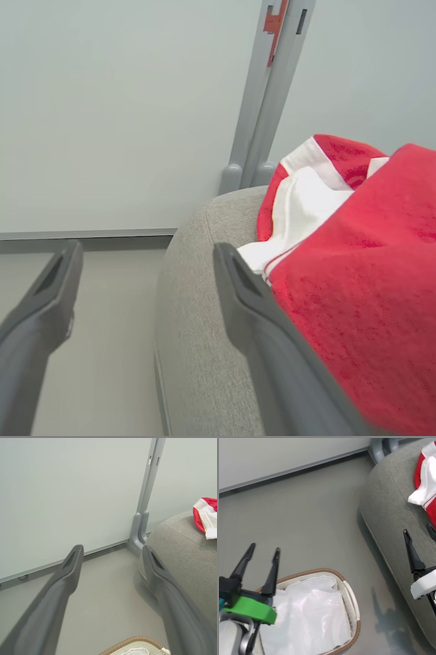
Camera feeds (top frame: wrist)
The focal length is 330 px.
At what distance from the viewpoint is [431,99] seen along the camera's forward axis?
2.291 feet

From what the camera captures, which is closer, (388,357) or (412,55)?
(388,357)

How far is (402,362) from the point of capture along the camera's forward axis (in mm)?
157

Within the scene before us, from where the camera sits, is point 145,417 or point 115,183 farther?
point 115,183

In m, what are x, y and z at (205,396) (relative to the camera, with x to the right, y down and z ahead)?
(-0.009, 0.138, 0.256)

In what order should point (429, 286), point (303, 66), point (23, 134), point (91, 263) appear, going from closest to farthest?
point (429, 286)
point (23, 134)
point (303, 66)
point (91, 263)

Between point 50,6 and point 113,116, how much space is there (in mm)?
182

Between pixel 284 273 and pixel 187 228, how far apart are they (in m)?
0.189

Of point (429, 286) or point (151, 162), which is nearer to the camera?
point (429, 286)

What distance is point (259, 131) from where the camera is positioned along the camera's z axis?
2.113 ft

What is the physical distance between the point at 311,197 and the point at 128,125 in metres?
0.391

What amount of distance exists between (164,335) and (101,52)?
42.0 cm

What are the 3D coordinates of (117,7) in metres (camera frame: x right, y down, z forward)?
(-0.141, -0.303, 0.454)

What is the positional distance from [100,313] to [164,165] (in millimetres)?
309

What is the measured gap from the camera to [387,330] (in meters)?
0.159

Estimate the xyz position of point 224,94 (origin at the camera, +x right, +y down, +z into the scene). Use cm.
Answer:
(1.0, -20.9, 58.3)

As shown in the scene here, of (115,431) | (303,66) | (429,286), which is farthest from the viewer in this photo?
(303,66)

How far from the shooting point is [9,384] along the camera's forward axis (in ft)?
0.181

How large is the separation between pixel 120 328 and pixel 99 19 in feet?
1.683

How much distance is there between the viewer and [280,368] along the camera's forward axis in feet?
0.233

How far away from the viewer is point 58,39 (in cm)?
44.9

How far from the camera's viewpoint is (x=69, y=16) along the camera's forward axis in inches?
17.21

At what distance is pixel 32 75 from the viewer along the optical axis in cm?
46.3
